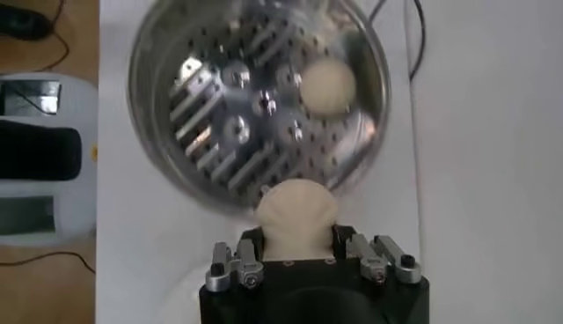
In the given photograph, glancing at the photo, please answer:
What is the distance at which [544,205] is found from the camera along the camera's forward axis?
0.638m

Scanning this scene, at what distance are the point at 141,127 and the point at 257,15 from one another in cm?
22.3

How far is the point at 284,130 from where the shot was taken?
394 mm

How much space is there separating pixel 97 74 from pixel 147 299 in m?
1.029

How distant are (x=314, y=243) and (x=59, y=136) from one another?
1005 mm

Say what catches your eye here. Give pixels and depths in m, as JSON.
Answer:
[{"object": "smooth cream baozi", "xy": [297, 211], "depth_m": 0.239}]

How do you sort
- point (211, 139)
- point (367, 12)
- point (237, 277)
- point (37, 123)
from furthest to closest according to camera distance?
1. point (37, 123)
2. point (367, 12)
3. point (211, 139)
4. point (237, 277)

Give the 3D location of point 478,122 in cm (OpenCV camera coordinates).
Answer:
(42.3, -9.7, 62.5)

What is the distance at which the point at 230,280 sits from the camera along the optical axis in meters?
0.152

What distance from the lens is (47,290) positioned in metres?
1.069

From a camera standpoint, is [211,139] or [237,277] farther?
[211,139]

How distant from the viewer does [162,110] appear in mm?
366

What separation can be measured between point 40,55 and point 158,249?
1.163 metres

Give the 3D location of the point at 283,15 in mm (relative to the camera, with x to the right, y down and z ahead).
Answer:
(0, -212, 402)

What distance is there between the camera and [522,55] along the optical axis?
65.6 centimetres

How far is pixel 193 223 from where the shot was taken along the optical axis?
0.511 metres

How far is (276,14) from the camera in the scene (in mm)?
401

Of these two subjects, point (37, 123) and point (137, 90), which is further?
point (37, 123)
